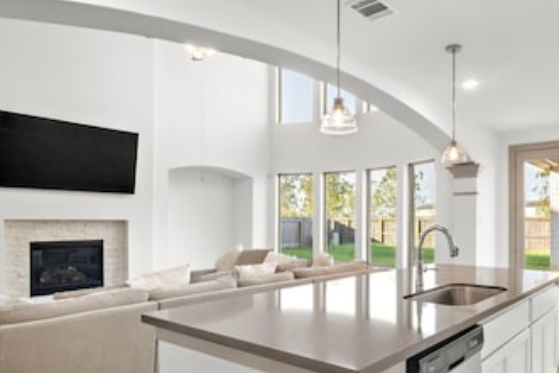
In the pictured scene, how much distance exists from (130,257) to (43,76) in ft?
8.94

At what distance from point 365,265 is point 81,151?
172 inches

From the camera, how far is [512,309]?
81.8 inches

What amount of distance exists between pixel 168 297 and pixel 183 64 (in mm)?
5929

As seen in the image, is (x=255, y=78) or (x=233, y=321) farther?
(x=255, y=78)

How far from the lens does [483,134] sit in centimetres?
572

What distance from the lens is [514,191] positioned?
595cm

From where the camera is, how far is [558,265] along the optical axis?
544 centimetres

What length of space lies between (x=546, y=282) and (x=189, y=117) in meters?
7.02

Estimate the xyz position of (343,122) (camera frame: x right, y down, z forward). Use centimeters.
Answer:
(49, -44, 309)

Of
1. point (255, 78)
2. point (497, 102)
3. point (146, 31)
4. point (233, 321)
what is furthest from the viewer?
point (255, 78)

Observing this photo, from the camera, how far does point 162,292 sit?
3.45 meters

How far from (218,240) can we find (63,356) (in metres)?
6.55

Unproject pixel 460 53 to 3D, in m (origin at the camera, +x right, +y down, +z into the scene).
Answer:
(1.57, -1.13, 3.55)

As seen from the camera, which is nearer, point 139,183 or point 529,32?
point 529,32

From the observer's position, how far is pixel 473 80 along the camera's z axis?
4.14 meters

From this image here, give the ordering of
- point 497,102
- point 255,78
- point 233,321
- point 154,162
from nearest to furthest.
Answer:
point 233,321 < point 497,102 < point 154,162 < point 255,78

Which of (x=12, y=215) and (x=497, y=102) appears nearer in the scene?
(x=497, y=102)

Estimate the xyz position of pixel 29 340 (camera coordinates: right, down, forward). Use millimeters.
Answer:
(-1385, 913, 2800)

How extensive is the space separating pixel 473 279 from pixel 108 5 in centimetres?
267

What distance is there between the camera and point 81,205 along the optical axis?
6.97 m

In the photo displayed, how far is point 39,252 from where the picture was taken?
6.72 m

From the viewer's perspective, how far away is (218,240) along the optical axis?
9.47 m
